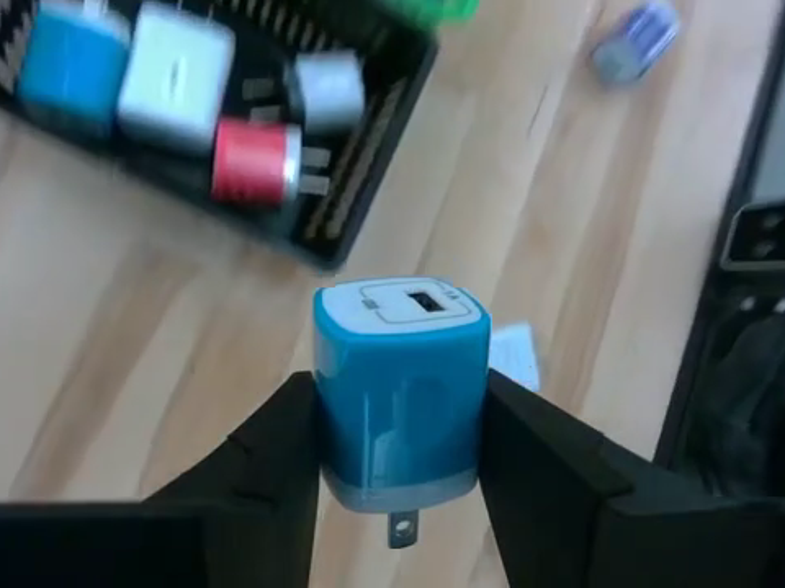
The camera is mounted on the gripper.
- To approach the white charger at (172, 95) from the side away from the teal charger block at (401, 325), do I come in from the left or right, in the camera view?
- Left
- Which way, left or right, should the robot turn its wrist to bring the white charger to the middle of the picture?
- Left
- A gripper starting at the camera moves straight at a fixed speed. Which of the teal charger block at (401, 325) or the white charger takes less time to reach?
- The teal charger block
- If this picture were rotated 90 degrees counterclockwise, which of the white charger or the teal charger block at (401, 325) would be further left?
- The white charger
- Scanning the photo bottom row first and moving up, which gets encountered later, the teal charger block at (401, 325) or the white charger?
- The white charger
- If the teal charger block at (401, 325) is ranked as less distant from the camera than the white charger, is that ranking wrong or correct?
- Correct
